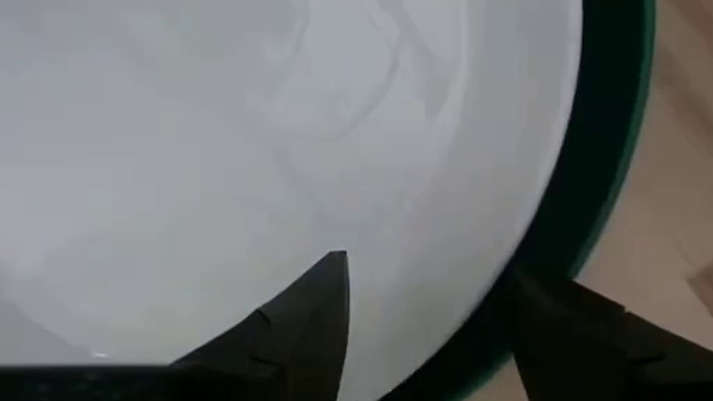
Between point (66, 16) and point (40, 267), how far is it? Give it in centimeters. Approx. 8.8 centimeters.
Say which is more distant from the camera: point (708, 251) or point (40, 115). Point (40, 115).
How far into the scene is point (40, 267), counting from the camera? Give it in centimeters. Approx. 16.5 centimeters.
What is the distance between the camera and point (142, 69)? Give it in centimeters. Approx. 16.0 centimeters.
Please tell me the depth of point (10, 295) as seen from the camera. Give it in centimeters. Approx. 16.6 centimeters.
